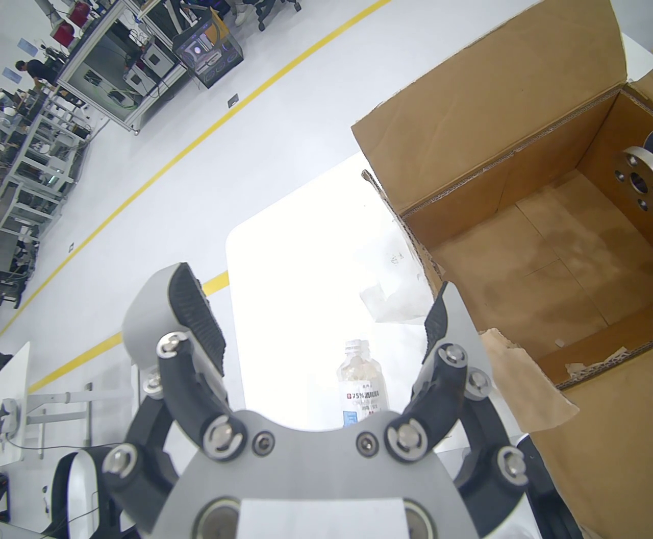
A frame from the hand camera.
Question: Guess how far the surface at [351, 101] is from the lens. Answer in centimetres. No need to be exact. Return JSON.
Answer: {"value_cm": 148}

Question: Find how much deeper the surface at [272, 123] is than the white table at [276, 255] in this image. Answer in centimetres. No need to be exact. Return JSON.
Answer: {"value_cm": 116}

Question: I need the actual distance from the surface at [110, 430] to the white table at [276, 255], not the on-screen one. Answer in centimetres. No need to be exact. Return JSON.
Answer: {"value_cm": 206}

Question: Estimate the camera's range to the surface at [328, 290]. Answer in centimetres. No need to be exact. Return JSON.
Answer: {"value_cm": 51}

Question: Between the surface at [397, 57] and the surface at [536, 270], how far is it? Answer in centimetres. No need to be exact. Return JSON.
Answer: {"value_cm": 170}

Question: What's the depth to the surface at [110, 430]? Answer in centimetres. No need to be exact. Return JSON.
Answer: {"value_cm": 160}

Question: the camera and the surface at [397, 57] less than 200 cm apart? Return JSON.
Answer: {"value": true}

